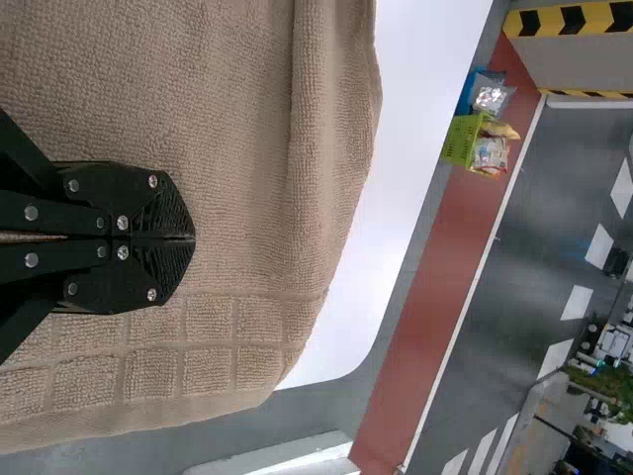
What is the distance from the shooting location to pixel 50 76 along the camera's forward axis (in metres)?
0.155

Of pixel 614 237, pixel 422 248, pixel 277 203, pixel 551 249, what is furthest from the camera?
pixel 614 237

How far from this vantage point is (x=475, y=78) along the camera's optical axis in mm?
1794

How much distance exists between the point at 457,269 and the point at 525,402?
13.705 feet

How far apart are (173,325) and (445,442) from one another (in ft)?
12.700

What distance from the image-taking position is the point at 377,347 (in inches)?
80.53

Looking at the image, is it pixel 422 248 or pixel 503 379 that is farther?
pixel 503 379

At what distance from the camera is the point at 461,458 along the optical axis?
396.4 centimetres

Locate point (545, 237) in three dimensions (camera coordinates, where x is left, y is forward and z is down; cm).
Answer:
(-212.7, 367.0, 1.7)

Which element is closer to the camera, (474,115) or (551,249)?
(474,115)

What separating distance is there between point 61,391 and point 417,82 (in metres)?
0.300

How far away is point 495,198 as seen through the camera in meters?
2.552

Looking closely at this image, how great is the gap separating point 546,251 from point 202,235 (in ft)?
14.182

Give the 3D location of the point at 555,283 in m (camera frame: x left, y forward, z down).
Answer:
(-2.766, 4.566, 0.572)

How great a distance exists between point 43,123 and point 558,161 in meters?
3.804

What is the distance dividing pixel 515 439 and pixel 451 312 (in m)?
4.174

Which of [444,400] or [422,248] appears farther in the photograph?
[444,400]

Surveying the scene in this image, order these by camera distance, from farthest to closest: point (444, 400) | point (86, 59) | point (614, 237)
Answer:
point (614, 237) → point (444, 400) → point (86, 59)

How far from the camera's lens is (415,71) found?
0.298 meters

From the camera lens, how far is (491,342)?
346.0cm

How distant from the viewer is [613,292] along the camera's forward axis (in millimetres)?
8796

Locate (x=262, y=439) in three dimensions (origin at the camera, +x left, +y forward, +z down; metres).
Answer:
(0.243, 1.610, 0.853)

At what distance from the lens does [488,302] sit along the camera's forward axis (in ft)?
10.141
